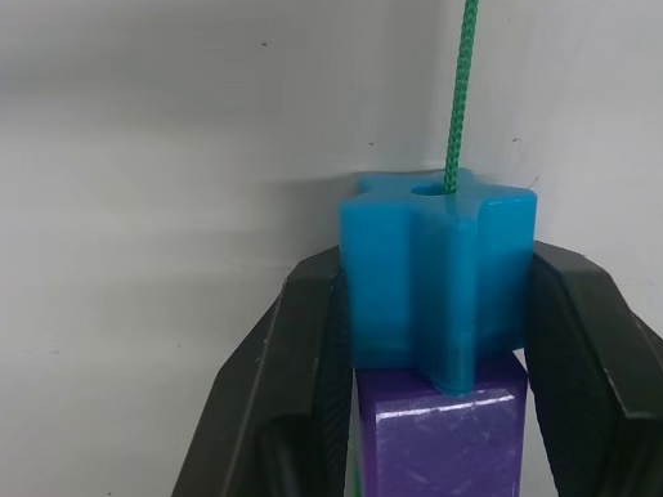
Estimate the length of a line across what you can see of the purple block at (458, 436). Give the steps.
Physical span ≈ 2.7 cm
Edge pixels: (360, 438), (522, 435)
Span in the image = √((522 - 360)² + (438 - 435)²) = 162 px
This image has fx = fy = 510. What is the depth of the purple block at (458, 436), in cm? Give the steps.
Depth = focal length · physical span / span in the image = 510 · 2.7 / 162 = 8.5 cm
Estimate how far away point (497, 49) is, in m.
0.100
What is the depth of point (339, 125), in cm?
10.3
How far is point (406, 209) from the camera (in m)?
0.080
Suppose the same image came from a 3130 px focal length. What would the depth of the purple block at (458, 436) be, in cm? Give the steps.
Depth = focal length · physical span / span in the image = 3130 · 2.7 / 162 = 52.2 cm
